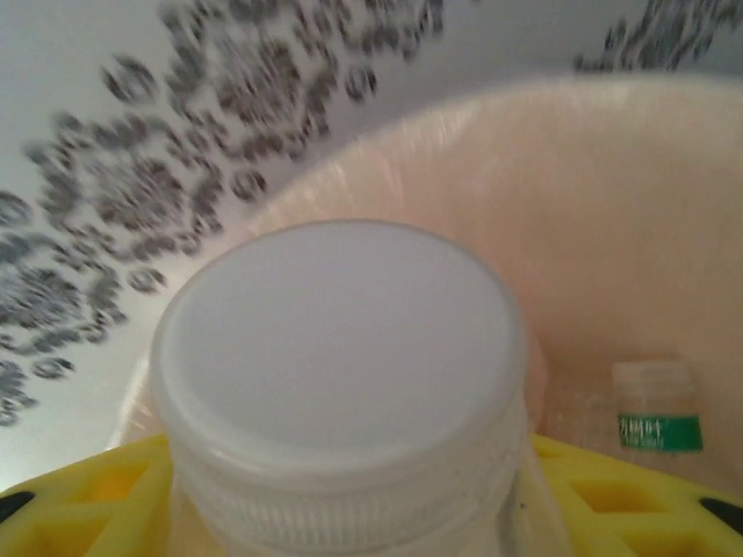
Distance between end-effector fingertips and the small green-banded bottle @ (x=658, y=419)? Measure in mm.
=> ~229 mm
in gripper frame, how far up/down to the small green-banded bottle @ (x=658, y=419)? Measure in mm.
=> down: 106 mm
